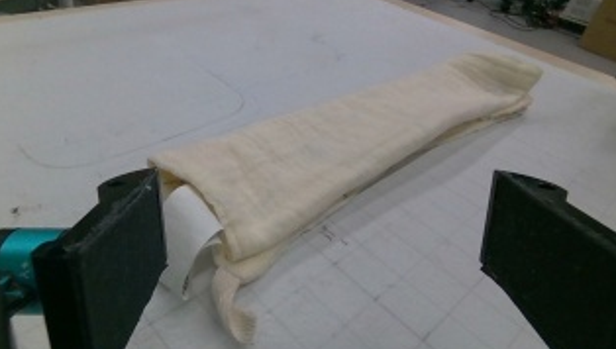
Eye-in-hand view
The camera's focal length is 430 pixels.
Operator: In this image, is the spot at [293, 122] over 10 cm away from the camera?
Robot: yes
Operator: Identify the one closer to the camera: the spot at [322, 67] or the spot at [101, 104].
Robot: spot at [101, 104]
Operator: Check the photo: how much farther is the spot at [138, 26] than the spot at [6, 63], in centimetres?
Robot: 8.9
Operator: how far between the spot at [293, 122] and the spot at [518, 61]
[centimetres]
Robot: 21.0
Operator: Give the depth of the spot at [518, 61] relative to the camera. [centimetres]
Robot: 34.9
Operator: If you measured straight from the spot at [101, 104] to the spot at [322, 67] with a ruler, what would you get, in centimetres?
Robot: 18.4
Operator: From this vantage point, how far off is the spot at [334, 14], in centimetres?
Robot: 49.5
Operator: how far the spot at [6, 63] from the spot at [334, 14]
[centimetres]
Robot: 33.6
